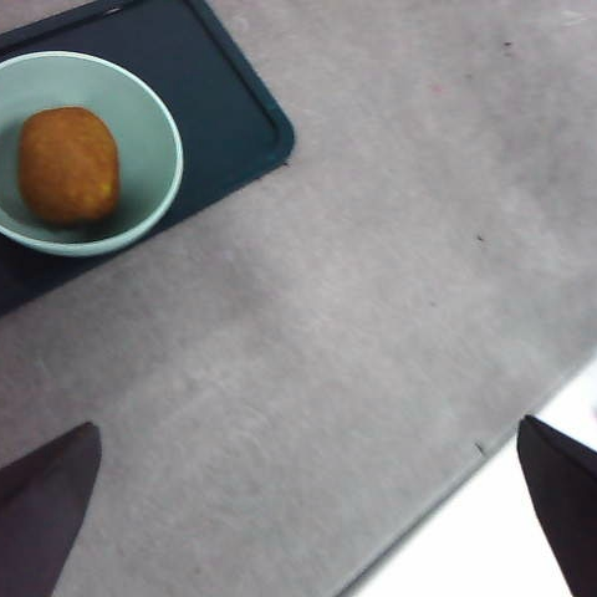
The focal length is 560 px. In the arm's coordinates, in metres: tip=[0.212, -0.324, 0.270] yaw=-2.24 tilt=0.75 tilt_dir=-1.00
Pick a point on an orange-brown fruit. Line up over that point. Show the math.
Orange-brown fruit: pixel (67, 163)
Spot straight below the gripper: (200, 477)
Offset right in the image ≈ -0.091 m
Offset up in the image ≈ 0.169 m
Image right, in the arm's axes = (cos(yaw), sin(yaw)) = (cos(-2.24), sin(-2.24)) = (-0.620, -0.784)
Image up, in the arm's axes = (-sin(yaw), cos(yaw)) = (0.784, -0.620)
Move = offset right · image right + offset up · image up = -0.091 · (-0.620, -0.784) + 0.169 · (0.784, -0.620) = (0.189, -0.033) m
New position = tip + move = (0.212, -0.324) + (0.189, -0.033) = (0.401, -0.357) m
Distance to move = √(0.189² + (-0.033)²) = 0.192 m
Lined up before moving (within 0.02 m)? 0.192 ≥ 0.02, so no
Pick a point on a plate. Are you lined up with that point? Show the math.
Plate: pixel (220, 87)
Spot straight below the gripper: (200, 477)
Offset right in the image ≈ -0.003 m
Offset up in the image ≈ 0.276 m
Image right, in the arm's axes = (cos(yaw), sin(yaw)) = (cos(-2.24), sin(-2.24)) = (-0.620, -0.784)
Image up, in the arm's axes = (-sin(yaw), cos(yaw)) = (0.784, -0.620)
Move = offset right · image right + offset up · image up = -0.003 · (-0.620, -0.784) + 0.276 · (0.784, -0.620) = (0.218, -0.169) m
New position = tip + move = (0.212, -0.324) + (0.218, -0.169) = (0.430, -0.493) m
Distance to move = √(0.218² + (-0.169)²) = 0.276 m
Lined up (within 0.02 m)? 0.276 ≥ 0.02, so no
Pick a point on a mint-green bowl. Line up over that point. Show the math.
Mint-green bowl: pixel (154, 138)
Spot straight below the gripper: (200, 477)
Offset right in the image ≈ -0.044 m
Offset up in the image ≈ 0.200 m
Image right, in the arm's axes = (cos(yaw), sin(yaw)) = (cos(-2.24), sin(-2.24)) = (-0.620, -0.784)
Image up, in the arm's axes = (-sin(yaw), cos(yaw)) = (0.784, -0.620)
Move = offset right · image right + offset up · image up = -0.044 · (-0.620, -0.784) + 0.200 · (0.784, -0.620) = (0.184, -0.090) m
New position = tip + move = (0.212, -0.324) + (0.184, -0.090) = (0.396, -0.414) m
Distance to move = √(0.184² + (-0.090)²) = 0.205 m
Lined up before moving (within 0.02 m)? 0.205 ≥ 0.02, so no
